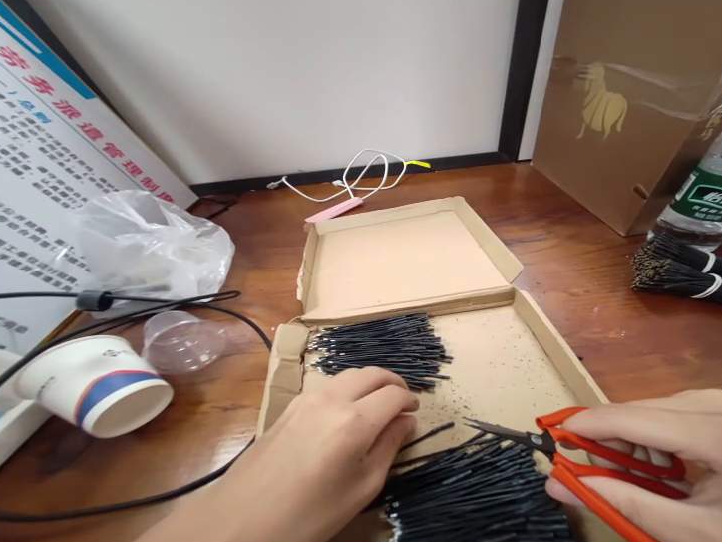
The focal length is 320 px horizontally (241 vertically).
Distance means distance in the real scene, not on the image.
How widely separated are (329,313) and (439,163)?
47.8cm

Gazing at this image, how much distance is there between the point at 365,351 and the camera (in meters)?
0.271

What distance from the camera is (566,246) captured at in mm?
362

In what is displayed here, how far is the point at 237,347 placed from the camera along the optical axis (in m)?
0.323

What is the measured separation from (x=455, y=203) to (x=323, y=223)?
0.627 feet

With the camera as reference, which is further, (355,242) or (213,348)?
(355,242)

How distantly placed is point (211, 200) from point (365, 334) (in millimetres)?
542

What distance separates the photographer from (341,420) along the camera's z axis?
155mm

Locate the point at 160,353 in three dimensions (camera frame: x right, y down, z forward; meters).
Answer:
(-0.179, 0.099, 0.312)

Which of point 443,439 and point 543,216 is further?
point 543,216

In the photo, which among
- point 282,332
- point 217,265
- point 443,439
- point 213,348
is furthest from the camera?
point 217,265

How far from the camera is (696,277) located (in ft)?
0.822

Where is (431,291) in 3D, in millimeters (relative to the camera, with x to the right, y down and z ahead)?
(70, 27, 305)

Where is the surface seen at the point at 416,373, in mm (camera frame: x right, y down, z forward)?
(46, 108, 252)

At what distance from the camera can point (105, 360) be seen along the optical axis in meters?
0.273

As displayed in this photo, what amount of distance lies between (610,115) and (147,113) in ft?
2.265

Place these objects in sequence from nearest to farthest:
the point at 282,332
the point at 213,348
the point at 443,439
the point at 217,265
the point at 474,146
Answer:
the point at 443,439 < the point at 282,332 < the point at 213,348 < the point at 217,265 < the point at 474,146

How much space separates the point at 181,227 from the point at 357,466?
1.176ft

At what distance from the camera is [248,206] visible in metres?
0.612

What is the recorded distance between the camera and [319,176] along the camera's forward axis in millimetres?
647

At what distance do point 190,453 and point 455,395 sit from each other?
20.2 cm

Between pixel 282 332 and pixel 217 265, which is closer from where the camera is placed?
pixel 282 332

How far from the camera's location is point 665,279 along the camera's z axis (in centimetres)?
25.3
